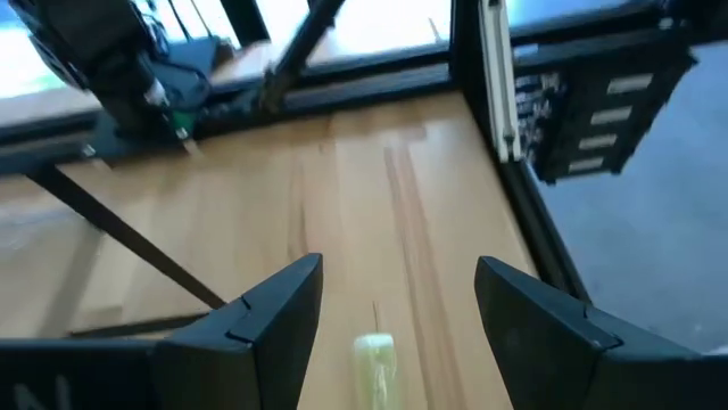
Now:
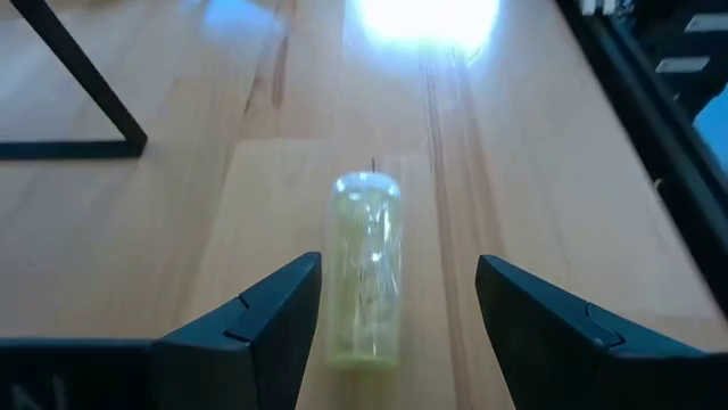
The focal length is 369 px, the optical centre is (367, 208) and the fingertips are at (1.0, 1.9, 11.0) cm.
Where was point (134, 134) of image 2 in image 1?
[214, 302]
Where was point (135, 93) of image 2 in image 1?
[211, 272]
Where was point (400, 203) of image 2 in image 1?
[394, 344]
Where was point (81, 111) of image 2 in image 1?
[177, 294]
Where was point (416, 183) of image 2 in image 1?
[401, 319]
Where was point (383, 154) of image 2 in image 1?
[379, 300]
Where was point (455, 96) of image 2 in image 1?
[420, 249]
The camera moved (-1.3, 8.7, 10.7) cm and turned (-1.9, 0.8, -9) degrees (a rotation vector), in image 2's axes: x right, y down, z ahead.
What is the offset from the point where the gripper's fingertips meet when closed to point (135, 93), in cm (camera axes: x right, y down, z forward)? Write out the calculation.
In image 1: (211, 272)
Lens distortion: small
Corrected for the turn = (211, 272) rotated by (1.9, -0.8, 9) degrees = (198, 234)
Parallax in y = 234 − 93 = 141 px
Pixels from centre = 234 − 208 = 26 px
Depth = (focal length × move down − pixels from centre × move ahead) / parallax = (369 × 8.7 − 26 × 10.7) / 141 = (3210.3 − 278.2) / 141 = 2932.1 / 141 = 20.8 cm
Right of the camera = (x − centre x) × depth / focal length = (135 − 367) × 20.8 / 369 = -13.1 cm
Down from the camera = (y − centre y) × depth / focal length = (93 − 208) × 20.8 / 369 = -6.5 cm
Offset = (right, down, depth) − fingertips = (-13.1, -6.5, 20.8) − (1.0, 1.9, 11.0) = (-14.1, -8.4, 9.8) cm
Is that point where the fingertips would close? no
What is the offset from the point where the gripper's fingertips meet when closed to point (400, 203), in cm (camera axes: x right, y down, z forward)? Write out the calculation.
In image 1: (394, 344)
Lens distortion: small
Corrected for the turn = (394, 344) rotated by (1.9, -0.8, 9) degrees = (368, 332)
Parallax in y = 332 − 203 = 129 px
Pixels from centre = 332 − 208 = 124 px
Depth = (focal length × move down − pixels from centre × move ahead) / parallax = (369 × 8.7 − 124 × 10.7) / 129 = (3210.3 − 1326.8) / 129 = 1883.5 / 129 = 14.6 cm
Right of the camera = (x − centre x) × depth / focal length = (400 − 367) × 14.6 / 369 = 1.3 cm
Down from the camera = (y − centre y) × depth / focal length = (203 − 208) × 14.6 / 369 = -0.2 cm
Offset = (right, down, depth) − fingertips = (1.3, -0.2, 14.6) − (1.0, 1.9, 11.0) = (0.3, -2.1, 3.6) cm
Is that point where the fingertips would close? no
